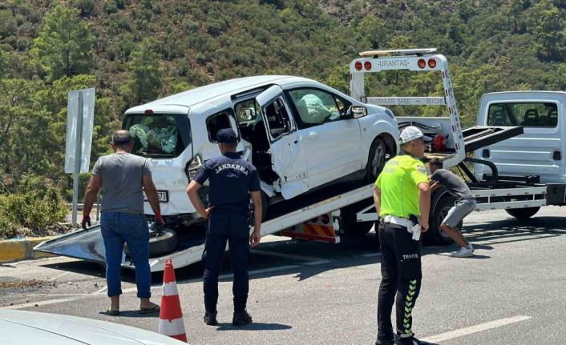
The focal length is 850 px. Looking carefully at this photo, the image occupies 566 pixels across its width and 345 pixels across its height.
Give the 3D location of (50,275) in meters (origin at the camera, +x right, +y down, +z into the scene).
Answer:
(-2.73, 1.21, 9.90)

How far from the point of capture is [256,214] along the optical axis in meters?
7.66

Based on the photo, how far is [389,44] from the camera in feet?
219

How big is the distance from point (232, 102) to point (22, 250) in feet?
11.0

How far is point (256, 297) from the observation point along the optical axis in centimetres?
877

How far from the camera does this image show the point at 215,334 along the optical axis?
7.19 meters

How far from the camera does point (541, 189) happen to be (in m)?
13.4

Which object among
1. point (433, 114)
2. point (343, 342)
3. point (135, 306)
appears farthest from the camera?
point (433, 114)

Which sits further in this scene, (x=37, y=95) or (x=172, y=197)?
(x=37, y=95)

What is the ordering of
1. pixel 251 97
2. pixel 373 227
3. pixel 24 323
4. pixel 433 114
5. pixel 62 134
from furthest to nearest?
1. pixel 62 134
2. pixel 433 114
3. pixel 373 227
4. pixel 251 97
5. pixel 24 323

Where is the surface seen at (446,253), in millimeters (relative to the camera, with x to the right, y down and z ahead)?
(2214, 1099, 11477)

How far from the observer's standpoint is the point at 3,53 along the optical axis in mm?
44469

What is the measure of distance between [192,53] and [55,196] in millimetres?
44990

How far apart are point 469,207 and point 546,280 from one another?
189 cm

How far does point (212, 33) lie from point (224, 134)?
54171 mm

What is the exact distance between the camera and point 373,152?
38.8 feet

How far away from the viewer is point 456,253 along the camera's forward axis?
440 inches

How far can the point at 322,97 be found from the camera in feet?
37.1

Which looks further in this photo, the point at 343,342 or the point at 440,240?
the point at 440,240

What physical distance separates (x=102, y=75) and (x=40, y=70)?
12.3 feet

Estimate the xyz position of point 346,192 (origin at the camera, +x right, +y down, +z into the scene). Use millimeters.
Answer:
(846, 266, 11227)

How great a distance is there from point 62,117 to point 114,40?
1879cm

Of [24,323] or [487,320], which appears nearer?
[24,323]
